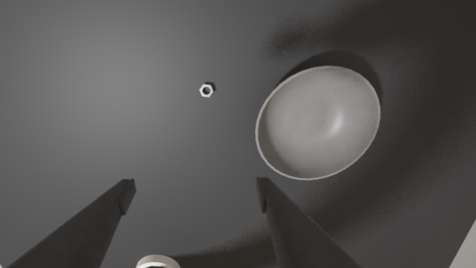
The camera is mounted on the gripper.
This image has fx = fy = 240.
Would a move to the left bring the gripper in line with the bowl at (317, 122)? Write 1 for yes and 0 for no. 0
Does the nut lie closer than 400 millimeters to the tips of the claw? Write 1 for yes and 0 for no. 1
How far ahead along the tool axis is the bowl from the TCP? The bowl: 212 millimeters.
